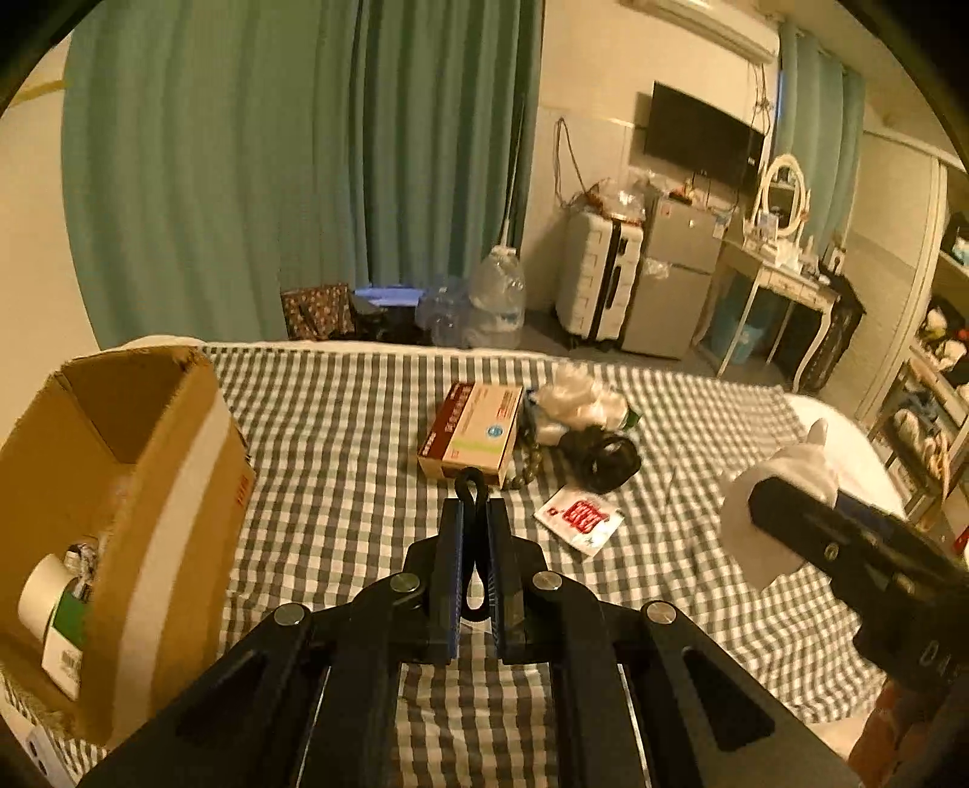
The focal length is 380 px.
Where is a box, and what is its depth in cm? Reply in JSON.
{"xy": [476, 422], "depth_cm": 32.9}
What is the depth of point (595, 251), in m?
1.360
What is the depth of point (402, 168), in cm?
153.1
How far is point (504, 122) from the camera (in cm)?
135.5
